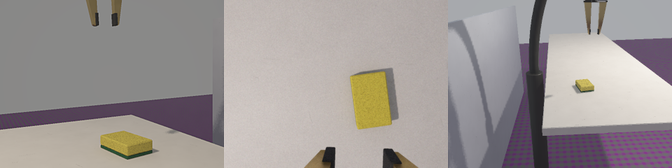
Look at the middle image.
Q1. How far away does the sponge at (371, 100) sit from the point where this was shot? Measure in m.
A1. ~0.333 m

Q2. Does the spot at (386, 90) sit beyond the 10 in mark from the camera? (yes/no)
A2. Yes

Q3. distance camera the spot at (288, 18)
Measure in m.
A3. ~0.356 m

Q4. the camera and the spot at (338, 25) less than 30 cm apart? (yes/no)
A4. No

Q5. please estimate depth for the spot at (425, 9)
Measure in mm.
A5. ~348 mm

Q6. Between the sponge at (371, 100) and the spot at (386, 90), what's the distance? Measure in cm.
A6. ~3.1 cm

